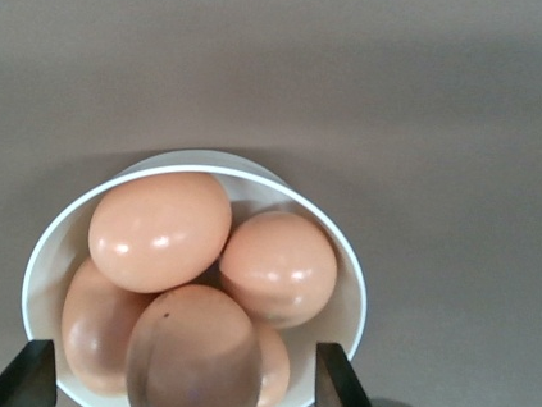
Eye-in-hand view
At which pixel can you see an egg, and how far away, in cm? (195, 369), 13.9 centimetres
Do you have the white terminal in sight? No
